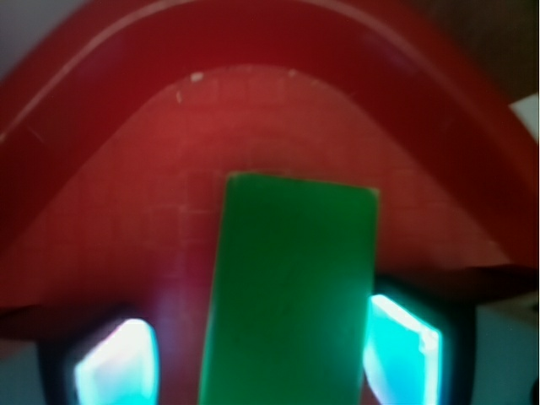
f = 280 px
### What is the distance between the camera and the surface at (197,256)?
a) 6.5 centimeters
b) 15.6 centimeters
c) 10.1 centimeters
a)

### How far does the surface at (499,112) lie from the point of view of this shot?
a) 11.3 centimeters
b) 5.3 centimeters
b)

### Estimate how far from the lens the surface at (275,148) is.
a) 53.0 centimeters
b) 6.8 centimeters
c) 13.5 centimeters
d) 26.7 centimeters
b)

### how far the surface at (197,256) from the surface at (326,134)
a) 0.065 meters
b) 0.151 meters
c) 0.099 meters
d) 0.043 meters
d)

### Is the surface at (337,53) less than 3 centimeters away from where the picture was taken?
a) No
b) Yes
a)

